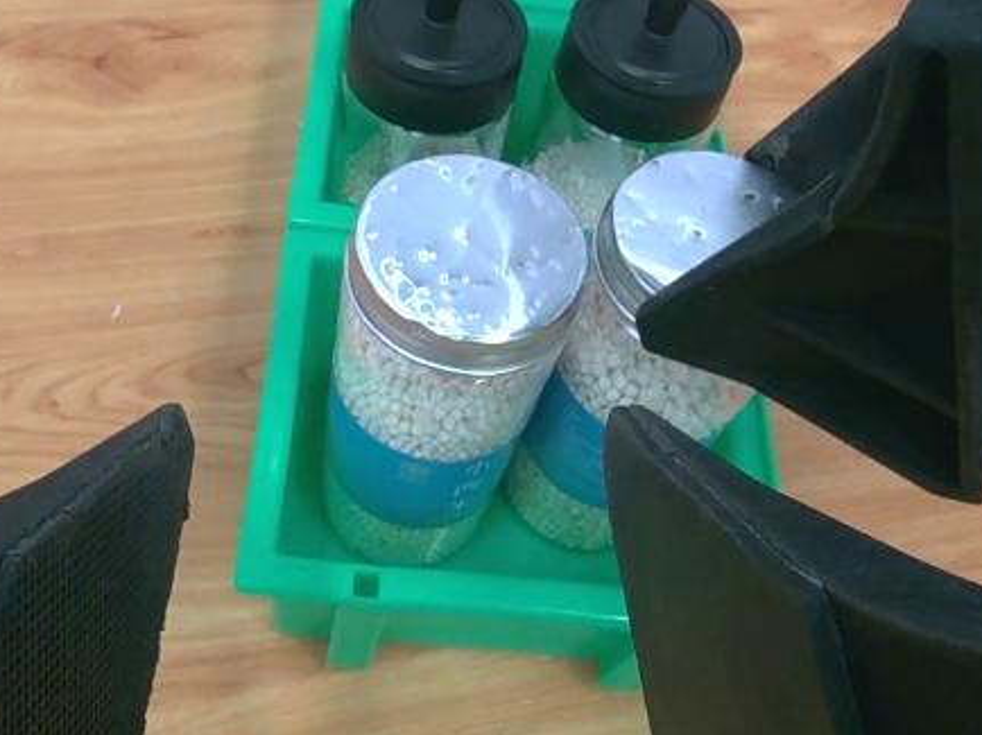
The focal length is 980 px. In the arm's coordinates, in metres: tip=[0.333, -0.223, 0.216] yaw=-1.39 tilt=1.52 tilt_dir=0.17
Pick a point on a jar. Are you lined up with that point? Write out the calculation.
Jar: at (464, 265)
Where the gripper would land, going straight down: (336, 732)
Error right in the picture ≈ 0.019 m
Error up in the picture ≈ 0.067 m
Picture right, in the arm's axes = (cos(yaw), sin(yaw)) = (cos(-1.39), sin(-1.39)) = (0.180, -0.984)
Picture up, in the arm's axes = (-sin(yaw), cos(yaw)) = (0.984, 0.180)
Move = error right * picture right + error up * picture up = 0.019 * (0.180, -0.984) + 0.067 * (0.984, 0.180) = (0.069, -0.007) m
New position = tip + move = (0.333, -0.223) + (0.069, -0.007) = (0.402, -0.230) m
Distance to move = sqrt(0.069^2 + (-0.007)^2) = 0.069 m
Lined up (within 0.02 m)? 0.069 >= 0.02, so no
